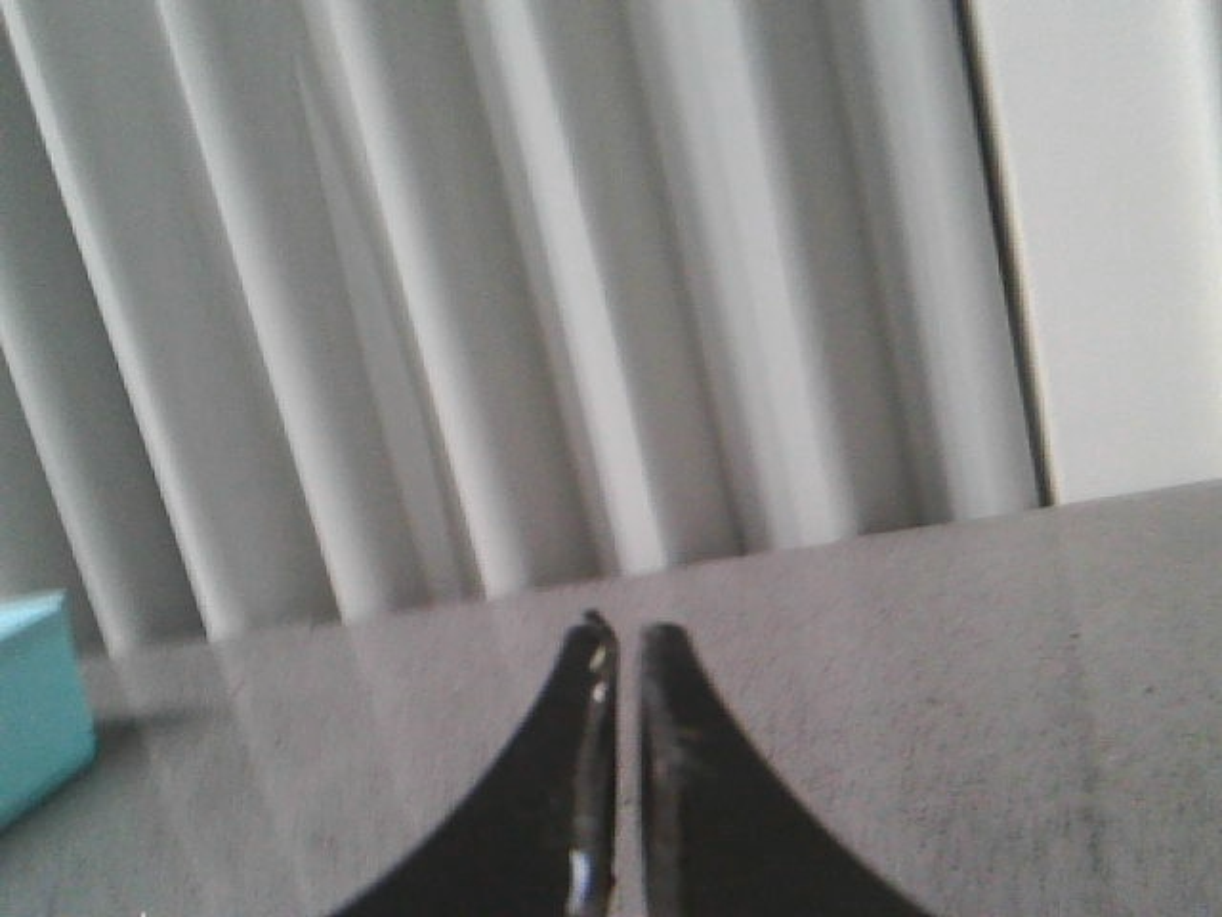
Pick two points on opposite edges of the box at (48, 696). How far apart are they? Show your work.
True span ≈ 12.0 cm
Edges: (48, 593), (48, 795)
Apparent span = 795 − 593 = 202 px
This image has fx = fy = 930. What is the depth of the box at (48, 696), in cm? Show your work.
Depth = focal length × true span ÷ apparent span = 930 × 12.0 ÷ 202 = 55.2 cm
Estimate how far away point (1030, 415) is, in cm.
64.4
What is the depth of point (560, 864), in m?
0.068
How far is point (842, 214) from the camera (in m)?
0.645
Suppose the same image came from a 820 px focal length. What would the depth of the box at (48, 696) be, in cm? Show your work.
Depth = focal length × true span ÷ apparent span = 820 × 12.0 ÷ 202 = 48.7 cm
